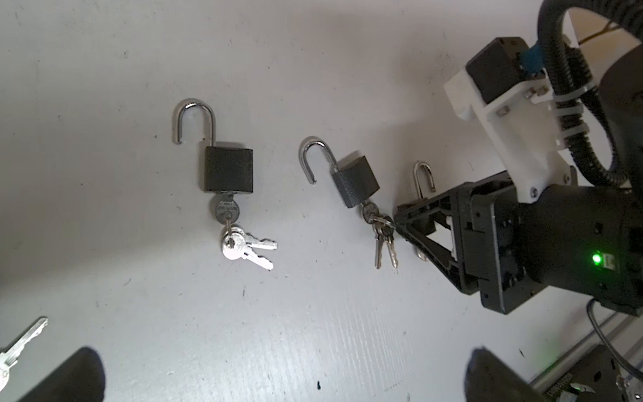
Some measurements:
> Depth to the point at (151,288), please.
0.211m.
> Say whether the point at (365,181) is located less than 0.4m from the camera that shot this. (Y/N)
Y.
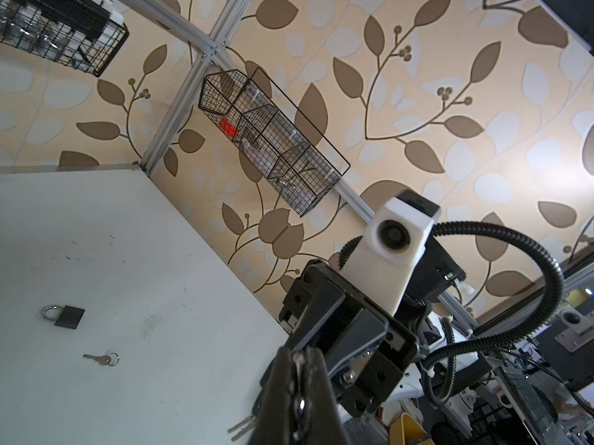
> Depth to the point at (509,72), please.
0.535m.
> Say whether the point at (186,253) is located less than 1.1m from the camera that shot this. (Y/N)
Y.
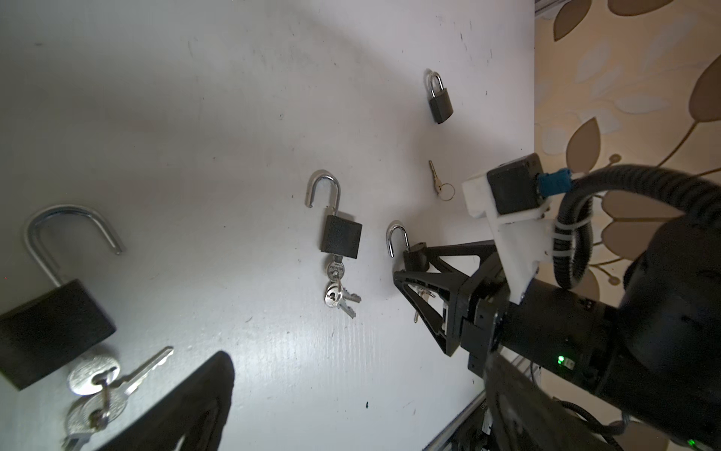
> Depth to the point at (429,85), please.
0.295m.
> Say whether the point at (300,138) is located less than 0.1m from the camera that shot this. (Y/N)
N.
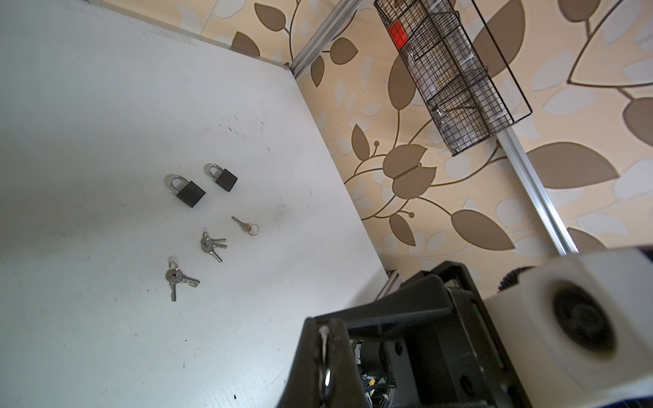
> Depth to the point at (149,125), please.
0.364m.
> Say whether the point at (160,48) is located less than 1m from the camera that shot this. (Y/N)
Y.
